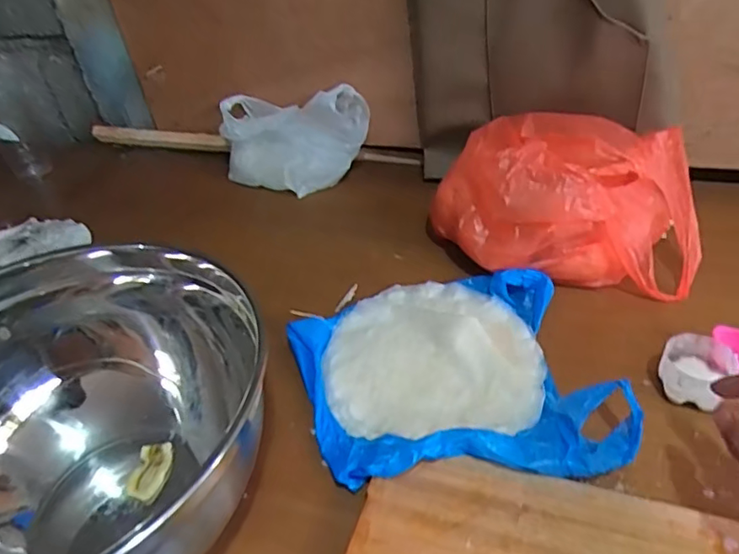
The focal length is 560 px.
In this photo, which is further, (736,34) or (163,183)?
(163,183)

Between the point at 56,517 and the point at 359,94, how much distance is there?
632mm

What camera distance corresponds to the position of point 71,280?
1.659 ft

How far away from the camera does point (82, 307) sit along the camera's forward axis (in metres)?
0.515

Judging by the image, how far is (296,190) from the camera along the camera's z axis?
2.735ft

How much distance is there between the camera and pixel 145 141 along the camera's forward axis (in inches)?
40.50

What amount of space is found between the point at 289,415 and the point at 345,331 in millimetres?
107

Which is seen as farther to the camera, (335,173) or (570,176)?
(335,173)

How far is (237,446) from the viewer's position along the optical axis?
1.114 feet

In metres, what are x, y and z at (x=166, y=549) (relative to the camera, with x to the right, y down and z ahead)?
(-0.114, 0.153, 0.317)

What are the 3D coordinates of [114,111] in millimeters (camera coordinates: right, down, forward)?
(-461, -299, 1020)

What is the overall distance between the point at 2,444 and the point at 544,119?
62.5 cm

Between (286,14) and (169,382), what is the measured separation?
600mm

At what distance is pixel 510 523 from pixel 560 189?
301 mm

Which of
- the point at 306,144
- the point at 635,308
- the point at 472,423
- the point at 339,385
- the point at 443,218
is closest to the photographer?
the point at 472,423

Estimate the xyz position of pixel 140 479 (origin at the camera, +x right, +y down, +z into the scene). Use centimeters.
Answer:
(-20.5, 18.1, 50.4)

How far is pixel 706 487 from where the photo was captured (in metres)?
0.438

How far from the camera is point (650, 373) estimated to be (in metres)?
0.524

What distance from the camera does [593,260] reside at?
0.598 meters

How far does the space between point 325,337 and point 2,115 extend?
839mm

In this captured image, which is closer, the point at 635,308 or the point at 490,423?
the point at 490,423

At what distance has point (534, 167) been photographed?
1.778 feet

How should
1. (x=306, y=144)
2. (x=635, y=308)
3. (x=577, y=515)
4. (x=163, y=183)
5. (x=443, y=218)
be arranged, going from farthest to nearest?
(x=163, y=183) → (x=306, y=144) → (x=443, y=218) → (x=635, y=308) → (x=577, y=515)
